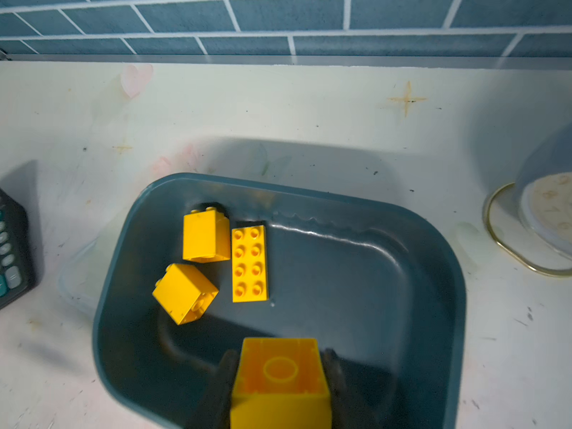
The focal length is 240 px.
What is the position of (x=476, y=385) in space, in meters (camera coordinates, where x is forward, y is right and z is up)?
(0.180, 0.141, -0.118)

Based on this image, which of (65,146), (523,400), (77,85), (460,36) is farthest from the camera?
(77,85)

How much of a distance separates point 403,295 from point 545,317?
9.8 centimetres

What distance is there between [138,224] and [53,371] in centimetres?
21.0

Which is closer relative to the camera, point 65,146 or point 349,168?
point 349,168

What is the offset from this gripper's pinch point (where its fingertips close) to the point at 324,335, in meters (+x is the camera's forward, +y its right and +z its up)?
(0.112, 0.037, -0.042)

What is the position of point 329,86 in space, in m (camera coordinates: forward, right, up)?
(0.265, 0.046, 0.127)

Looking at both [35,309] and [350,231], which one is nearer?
[350,231]

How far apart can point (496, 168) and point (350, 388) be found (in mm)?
229

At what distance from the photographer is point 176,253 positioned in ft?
0.765

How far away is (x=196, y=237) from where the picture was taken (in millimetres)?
212

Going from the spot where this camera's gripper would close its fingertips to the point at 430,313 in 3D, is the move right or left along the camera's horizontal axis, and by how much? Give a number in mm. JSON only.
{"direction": "right", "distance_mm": 107}

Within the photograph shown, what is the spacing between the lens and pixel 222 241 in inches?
8.67

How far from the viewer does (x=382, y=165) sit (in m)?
0.232

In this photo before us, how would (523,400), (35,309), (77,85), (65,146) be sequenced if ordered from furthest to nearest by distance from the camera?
(77,85)
(65,146)
(35,309)
(523,400)

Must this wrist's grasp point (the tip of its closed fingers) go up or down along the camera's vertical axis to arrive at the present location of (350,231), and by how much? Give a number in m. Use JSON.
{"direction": "up", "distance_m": 0.040}

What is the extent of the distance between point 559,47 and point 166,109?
0.405 m

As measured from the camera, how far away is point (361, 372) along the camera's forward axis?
0.626ft

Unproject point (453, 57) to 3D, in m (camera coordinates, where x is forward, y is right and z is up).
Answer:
(0.262, 0.171, 0.150)

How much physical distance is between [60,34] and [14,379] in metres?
0.447

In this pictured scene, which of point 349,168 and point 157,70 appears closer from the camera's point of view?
point 349,168

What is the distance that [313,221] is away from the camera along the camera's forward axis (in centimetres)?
21.5

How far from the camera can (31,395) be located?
0.812 feet

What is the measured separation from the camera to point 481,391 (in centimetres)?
17.8

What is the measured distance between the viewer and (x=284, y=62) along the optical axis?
0.298m

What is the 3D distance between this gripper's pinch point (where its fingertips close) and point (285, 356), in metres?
0.015

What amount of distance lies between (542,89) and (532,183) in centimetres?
12.7
